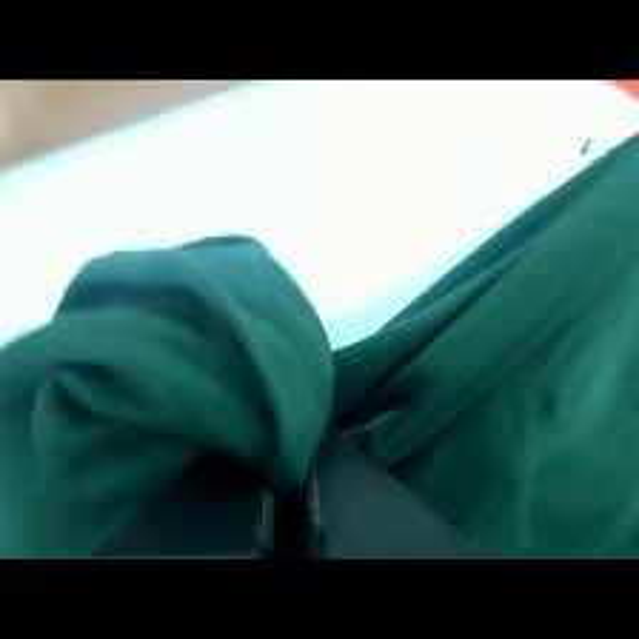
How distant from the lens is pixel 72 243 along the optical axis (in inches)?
29.99

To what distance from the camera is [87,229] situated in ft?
2.54
